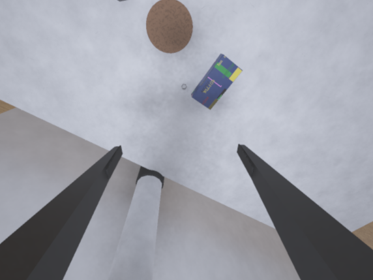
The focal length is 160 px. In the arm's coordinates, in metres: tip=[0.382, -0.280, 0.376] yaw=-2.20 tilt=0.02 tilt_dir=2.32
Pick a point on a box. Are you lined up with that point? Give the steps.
Box: at (216, 81)
Going straight down, the gripper lands at: (179, 78)
Error right in the picture ≈ 0.083 m
Error up in the picture ≈ -0.003 m
Picture right, in the arm's axes = (cos(yaw), sin(yaw)) = (cos(-2.20), sin(-2.20)) = (-0.589, -0.808)
Picture up, in the arm's axes = (-sin(yaw), cos(yaw)) = (0.808, -0.589)
Move = error right × picture right + error up × picture up = 0.083 × (-0.589, -0.808) + (-0.003) × (0.808, -0.589) = (-0.051, -0.065) m
Target = tip + move = (0.382, -0.280) + (-0.051, -0.065) = (0.331, -0.345) m
Length of the move = √((-0.051)² + (-0.065)²) = 0.083 m
Lined up (within 0.02 m)? 0.083 ≥ 0.02, so no
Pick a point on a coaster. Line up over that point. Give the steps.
Coaster: at (169, 25)
Going straight down, the gripper lands at: (179, 78)
Error right in the picture ≈ -0.020 m
Error up in the picture ≈ 0.106 m
Picture right, in the arm's axes = (cos(yaw), sin(yaw)) = (cos(-2.20), sin(-2.20)) = (-0.589, -0.808)
Picture up, in the arm's axes = (-sin(yaw), cos(yaw)) = (0.808, -0.589)
Move = error right × picture right + error up × picture up = -0.020 × (-0.589, -0.808) + 0.106 × (0.808, -0.589) = (0.097, -0.046) m
Target = tip + move = (0.382, -0.280) + (0.097, -0.046) = (0.479, -0.326) m
Length of the move = √(0.097² + (-0.046)²) = 0.107 m
Lined up before moving (within 0.02 m)? 0.107 ≥ 0.02, so no
